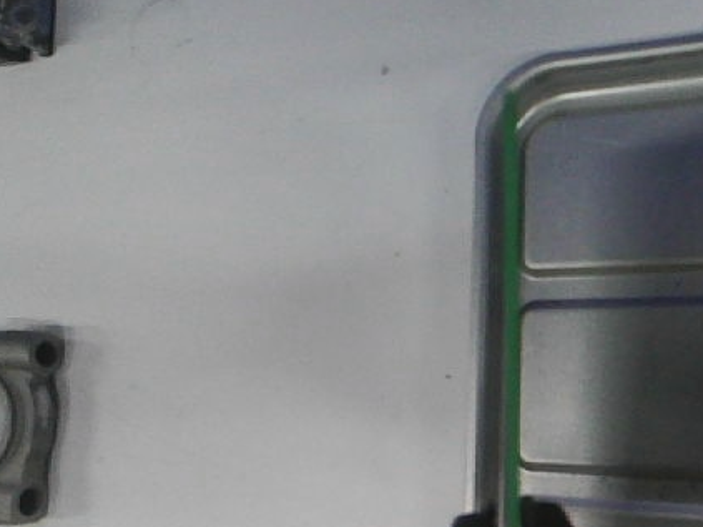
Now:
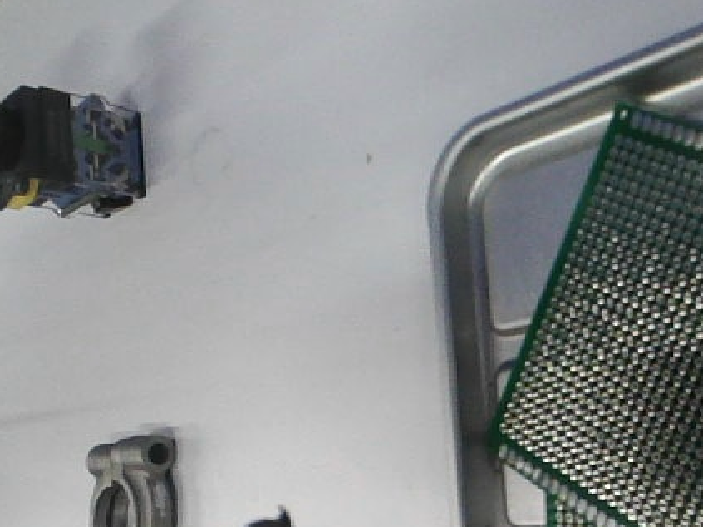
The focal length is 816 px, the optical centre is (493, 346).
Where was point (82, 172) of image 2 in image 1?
out of view
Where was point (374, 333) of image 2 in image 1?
[369, 254]
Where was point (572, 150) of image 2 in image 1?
[640, 107]
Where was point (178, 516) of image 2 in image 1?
[60, 427]
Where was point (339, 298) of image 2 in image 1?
[327, 212]
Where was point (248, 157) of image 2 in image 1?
[217, 37]
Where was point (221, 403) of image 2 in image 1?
[143, 306]
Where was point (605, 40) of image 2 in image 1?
[684, 9]
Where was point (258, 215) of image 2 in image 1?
[223, 104]
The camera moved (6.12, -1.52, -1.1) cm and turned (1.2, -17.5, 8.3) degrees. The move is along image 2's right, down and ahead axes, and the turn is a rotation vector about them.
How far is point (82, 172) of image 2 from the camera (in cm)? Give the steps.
Same point in image 1: out of view, so can't triangulate
Estimated depth ≈ 27.6 cm
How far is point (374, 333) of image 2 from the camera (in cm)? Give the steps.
Same point in image 1: (369, 254)
Lens distortion: small
Corrected for the turn = (369, 254) rotated by (-1.2, 17.5, -8.3) degrees = (609, 272)
Shift in x = 609 - 374 = 235 px
Pixels from centre = 609 - 493 = 116 px
Depth = (focal length · move right - pixels from centre · move ahead) / shift = (816 · 6.12 - 116 · (-1.1)) / 235 = (4993.92 - (-127.6)) / 235 = 5121.52 / 235 = 21.8 cm
